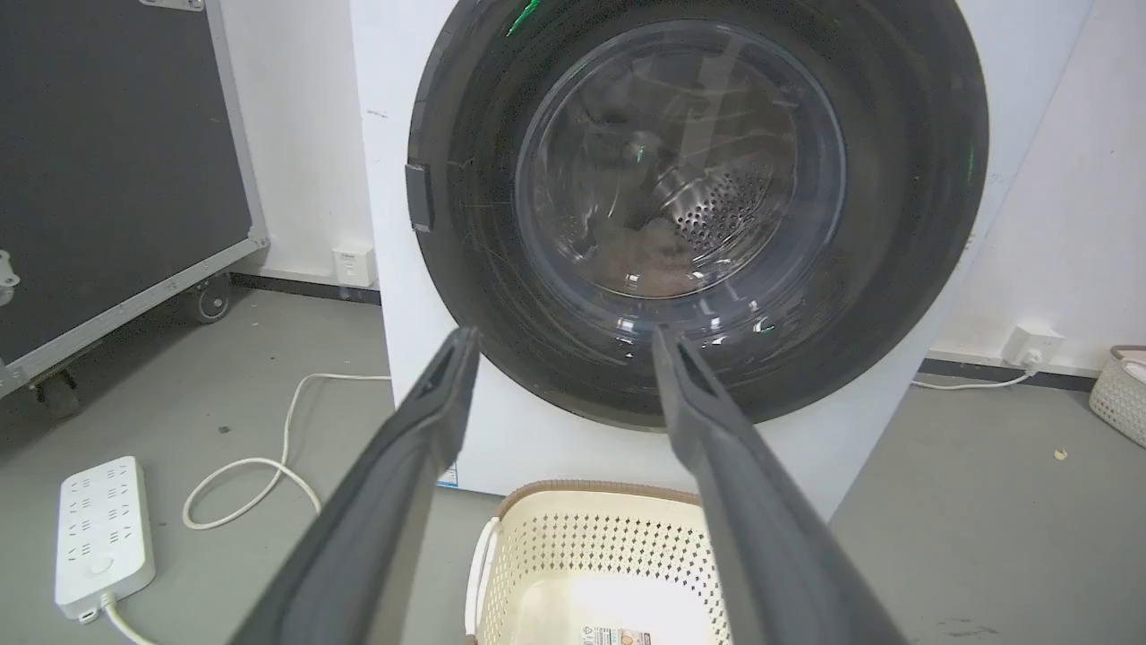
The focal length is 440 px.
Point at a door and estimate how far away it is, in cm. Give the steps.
Location: (894, 178)
Endpoints: (430, 215), (974, 215)
Apparent size = 974 - 430 = 544 px
Physical size ≈ 46.7 cm
Depth = focal length × physical size / apparent size = 440 × 46.7 / 544 = 37.8 cm
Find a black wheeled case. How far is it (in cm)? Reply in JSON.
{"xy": [108, 161], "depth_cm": 70.3}
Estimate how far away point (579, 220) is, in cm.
47.4
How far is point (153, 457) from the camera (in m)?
0.688
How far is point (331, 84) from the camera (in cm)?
92.9
